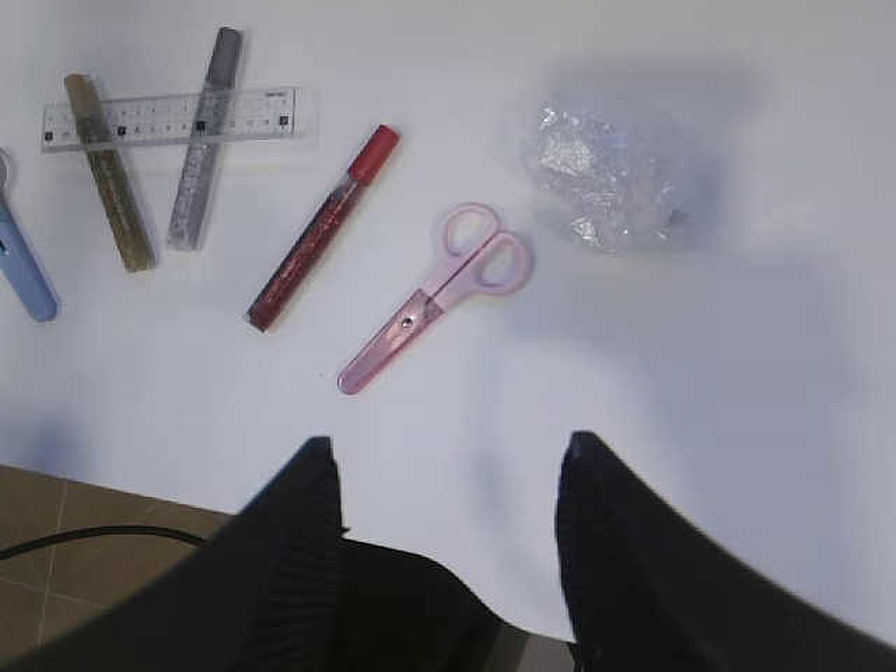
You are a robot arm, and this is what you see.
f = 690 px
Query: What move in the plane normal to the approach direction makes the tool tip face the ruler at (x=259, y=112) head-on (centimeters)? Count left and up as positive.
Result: +9.8, +1.3
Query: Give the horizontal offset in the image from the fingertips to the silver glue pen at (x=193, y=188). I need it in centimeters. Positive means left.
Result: +13.7
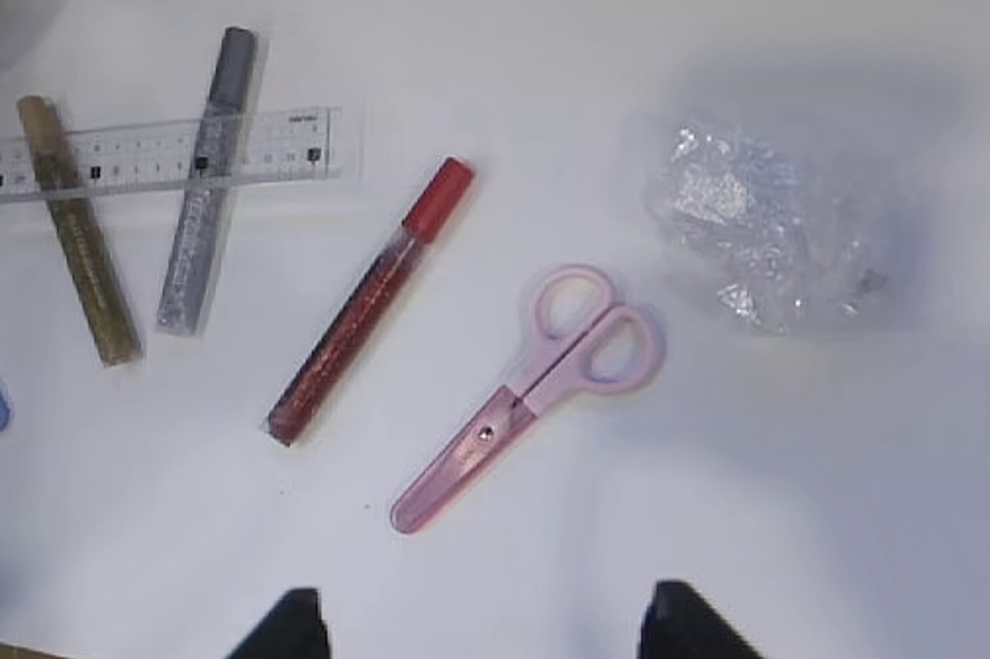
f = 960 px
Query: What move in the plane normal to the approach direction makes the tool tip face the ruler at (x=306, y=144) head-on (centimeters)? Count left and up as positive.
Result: +6.2, +1.0
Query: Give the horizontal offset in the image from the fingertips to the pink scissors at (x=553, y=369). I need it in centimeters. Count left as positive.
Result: -3.3
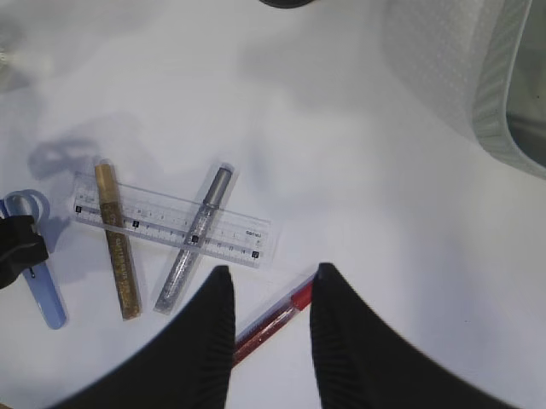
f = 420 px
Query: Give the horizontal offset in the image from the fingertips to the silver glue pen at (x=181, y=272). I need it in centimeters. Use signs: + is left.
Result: +7.0
